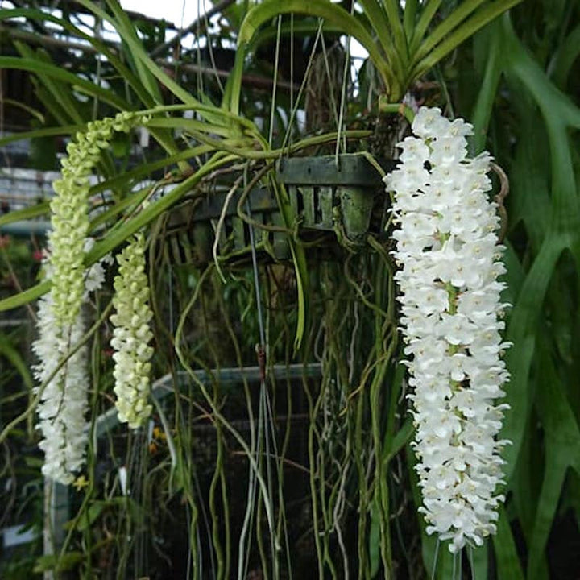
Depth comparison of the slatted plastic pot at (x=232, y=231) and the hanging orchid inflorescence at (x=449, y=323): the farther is the slatted plastic pot.
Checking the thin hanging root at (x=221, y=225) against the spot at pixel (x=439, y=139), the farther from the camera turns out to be the thin hanging root at (x=221, y=225).
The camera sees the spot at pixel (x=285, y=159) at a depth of 703 millimeters.
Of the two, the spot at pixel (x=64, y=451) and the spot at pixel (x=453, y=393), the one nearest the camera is the spot at pixel (x=453, y=393).
